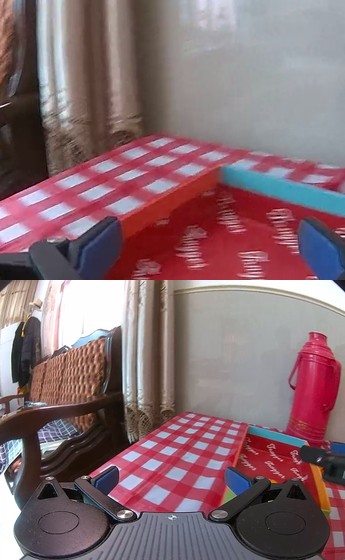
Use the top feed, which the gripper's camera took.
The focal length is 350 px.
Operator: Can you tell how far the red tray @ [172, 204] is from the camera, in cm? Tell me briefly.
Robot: It's roughly 32.5 centimeters from the lens.
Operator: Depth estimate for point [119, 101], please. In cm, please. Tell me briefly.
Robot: 68.7 centimeters from the camera.
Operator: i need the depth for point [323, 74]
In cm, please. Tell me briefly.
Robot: About 50.0 centimeters from the camera.
